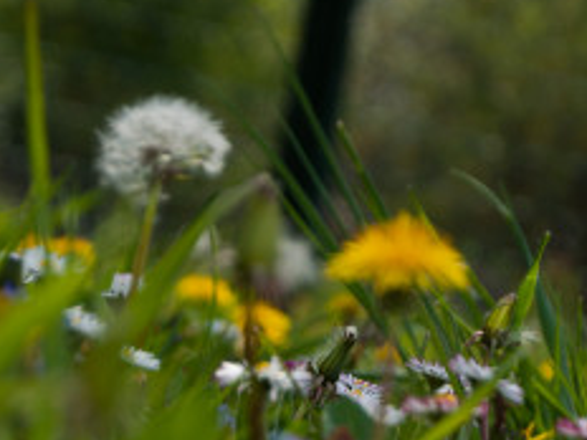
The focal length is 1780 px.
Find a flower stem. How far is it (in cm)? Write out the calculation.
Pixel: (145, 233)
Edge pixels: (132, 289), (158, 175)
Apparent size = √((158 - 132)² + (289 - 175)²) = 117 px
Physical size ≈ 3.2 cm
Depth = focal length · physical size / apparent size = 1780 · 3.2 / 117 = 48.7 cm
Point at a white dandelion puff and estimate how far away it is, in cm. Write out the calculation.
Pixel: (160, 145)
Edge pixels: (99, 155), (221, 132)
Apparent size = √((221 - 99)² + (155 - 132)²) = 124 px
Physical size ≈ 3.9 cm
Depth = focal length · physical size / apparent size = 1780 · 3.9 / 124 = 56.0 cm
